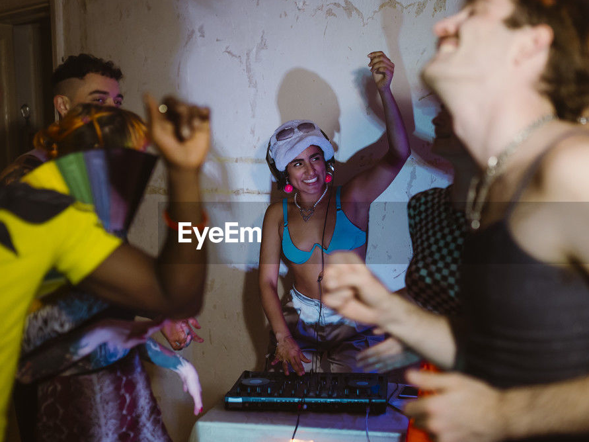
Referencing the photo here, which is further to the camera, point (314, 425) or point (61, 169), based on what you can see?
point (314, 425)

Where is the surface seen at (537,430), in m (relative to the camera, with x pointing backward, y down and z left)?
(-0.91, 0.31, -0.36)

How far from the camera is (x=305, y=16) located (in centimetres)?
351

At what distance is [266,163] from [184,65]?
0.82 meters

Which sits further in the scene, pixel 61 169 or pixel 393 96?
pixel 393 96

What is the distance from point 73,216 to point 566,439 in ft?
3.38

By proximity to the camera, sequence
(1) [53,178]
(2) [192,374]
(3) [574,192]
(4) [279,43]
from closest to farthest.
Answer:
1. (3) [574,192]
2. (1) [53,178]
3. (2) [192,374]
4. (4) [279,43]

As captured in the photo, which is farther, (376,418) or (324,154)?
(324,154)

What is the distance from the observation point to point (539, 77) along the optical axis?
3.45 feet

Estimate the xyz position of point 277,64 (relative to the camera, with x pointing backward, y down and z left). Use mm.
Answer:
(-3605, -925, 102)

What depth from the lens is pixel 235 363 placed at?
12.6 ft

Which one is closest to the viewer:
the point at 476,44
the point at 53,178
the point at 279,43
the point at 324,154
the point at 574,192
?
the point at 574,192

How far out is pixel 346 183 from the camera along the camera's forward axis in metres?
3.21

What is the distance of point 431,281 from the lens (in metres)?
1.87

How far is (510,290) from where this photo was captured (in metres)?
0.96

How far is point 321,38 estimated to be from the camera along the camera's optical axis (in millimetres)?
3492

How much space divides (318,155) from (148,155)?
154 centimetres

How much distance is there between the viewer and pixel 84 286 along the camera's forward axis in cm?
132

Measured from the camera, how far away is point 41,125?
17.4ft

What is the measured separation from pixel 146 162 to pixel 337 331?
1634 mm

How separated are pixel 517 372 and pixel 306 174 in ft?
6.94

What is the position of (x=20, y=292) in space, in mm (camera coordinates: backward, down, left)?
(-1215, 145, 554)

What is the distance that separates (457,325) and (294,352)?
1571mm
